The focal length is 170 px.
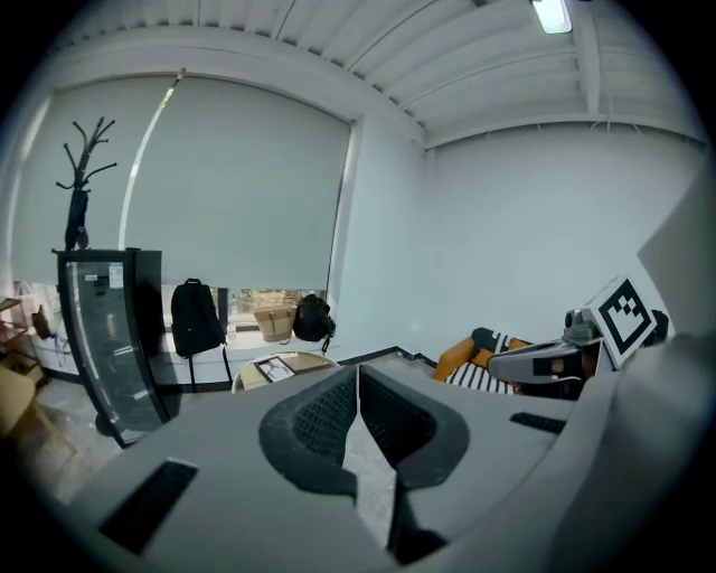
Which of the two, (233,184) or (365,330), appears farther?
(365,330)

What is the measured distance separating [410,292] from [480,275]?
877mm

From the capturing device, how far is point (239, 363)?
1.100m

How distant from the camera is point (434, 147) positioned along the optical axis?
1859 millimetres

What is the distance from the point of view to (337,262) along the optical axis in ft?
5.220

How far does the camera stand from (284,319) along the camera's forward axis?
1337 millimetres

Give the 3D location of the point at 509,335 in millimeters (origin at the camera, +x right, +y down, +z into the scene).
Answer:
(1496, 491, 1295)

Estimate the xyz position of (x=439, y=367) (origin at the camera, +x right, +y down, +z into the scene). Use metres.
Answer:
(0.634, 0.638, 1.159)

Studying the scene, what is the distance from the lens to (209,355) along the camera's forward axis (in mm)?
959

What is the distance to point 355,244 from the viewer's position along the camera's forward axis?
1.547 m

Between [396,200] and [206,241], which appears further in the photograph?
[396,200]

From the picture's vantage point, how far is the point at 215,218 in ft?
3.349

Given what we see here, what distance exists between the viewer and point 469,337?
153.7 cm

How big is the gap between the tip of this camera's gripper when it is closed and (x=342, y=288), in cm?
144.3

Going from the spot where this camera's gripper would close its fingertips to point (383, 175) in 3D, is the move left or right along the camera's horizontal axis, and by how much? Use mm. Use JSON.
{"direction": "right", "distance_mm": 270}

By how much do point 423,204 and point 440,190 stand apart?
280 millimetres

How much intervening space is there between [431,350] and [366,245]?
148.8 centimetres

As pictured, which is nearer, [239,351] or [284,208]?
[239,351]

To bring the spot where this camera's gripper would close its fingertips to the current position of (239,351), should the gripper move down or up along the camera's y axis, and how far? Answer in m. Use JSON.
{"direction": "down", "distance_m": 0.455}

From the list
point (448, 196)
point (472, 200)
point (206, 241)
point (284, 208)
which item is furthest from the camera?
point (448, 196)

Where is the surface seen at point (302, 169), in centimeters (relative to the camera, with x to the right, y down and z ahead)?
(-49.6, -105.9, 133.5)

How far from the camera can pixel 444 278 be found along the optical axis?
6.086 ft

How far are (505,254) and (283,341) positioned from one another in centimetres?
224.8

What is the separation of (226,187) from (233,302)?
101.9 centimetres

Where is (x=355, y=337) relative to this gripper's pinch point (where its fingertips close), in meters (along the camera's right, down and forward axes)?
(-0.026, 0.497, 1.626)

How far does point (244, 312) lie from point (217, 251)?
67.3 cm

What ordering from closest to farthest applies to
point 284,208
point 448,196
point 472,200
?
point 284,208
point 472,200
point 448,196
